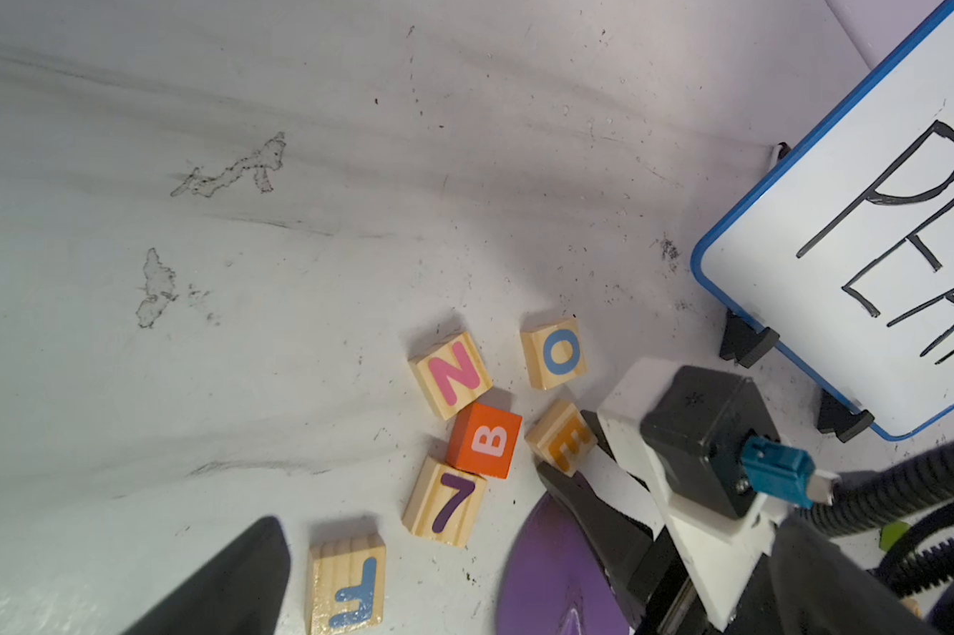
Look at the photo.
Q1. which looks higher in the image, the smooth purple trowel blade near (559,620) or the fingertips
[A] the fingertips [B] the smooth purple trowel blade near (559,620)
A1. A

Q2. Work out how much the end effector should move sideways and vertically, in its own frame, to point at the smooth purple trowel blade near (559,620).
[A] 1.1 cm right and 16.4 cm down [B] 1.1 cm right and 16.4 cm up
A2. A

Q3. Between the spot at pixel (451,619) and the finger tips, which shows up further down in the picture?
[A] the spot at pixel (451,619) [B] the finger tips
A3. A

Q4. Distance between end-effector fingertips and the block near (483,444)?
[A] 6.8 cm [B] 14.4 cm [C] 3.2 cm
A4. B

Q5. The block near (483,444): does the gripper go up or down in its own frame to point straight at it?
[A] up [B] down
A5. B

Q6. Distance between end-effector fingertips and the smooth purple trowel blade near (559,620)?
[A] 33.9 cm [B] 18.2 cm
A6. B

